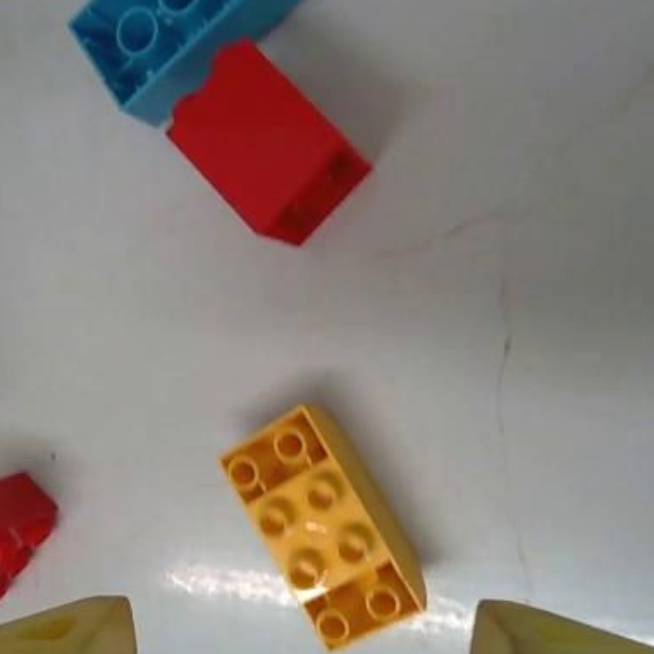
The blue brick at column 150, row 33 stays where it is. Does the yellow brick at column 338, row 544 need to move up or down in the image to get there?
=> up
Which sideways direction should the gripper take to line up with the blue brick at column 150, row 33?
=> left
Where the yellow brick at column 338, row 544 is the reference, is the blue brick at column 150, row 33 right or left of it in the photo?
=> left
